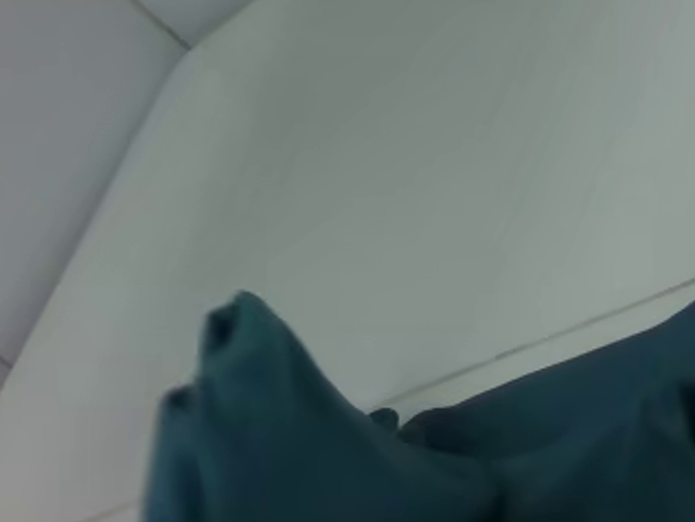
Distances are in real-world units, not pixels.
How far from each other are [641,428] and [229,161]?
23.77 inches

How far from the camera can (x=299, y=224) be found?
0.80m

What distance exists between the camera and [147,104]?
1263mm

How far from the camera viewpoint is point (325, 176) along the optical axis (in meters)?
0.81

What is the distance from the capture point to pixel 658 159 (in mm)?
544

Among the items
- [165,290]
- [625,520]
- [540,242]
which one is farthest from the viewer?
[165,290]

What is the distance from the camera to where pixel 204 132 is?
108.4 cm

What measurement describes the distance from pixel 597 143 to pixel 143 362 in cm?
37.3

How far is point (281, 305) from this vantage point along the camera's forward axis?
738 mm

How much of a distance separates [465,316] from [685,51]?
0.498 feet

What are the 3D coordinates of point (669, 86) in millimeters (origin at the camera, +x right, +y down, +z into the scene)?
(140, -76, 573)

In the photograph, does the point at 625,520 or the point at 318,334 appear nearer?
the point at 625,520

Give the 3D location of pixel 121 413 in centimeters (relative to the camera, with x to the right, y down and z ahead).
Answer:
(-13.8, 9.3, 82.0)

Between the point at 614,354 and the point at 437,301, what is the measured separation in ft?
0.47

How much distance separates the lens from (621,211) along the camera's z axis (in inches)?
21.30

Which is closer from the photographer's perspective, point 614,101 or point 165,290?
point 614,101

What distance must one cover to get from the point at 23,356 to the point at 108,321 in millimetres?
138

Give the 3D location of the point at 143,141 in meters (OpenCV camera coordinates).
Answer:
(-0.187, -0.110, 1.215)

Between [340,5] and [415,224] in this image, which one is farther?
[340,5]

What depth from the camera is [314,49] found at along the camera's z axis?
3.271ft

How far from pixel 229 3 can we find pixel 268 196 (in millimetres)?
431

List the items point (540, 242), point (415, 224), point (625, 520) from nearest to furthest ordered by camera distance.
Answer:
point (625, 520)
point (540, 242)
point (415, 224)

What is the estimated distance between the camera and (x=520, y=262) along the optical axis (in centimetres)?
57.6
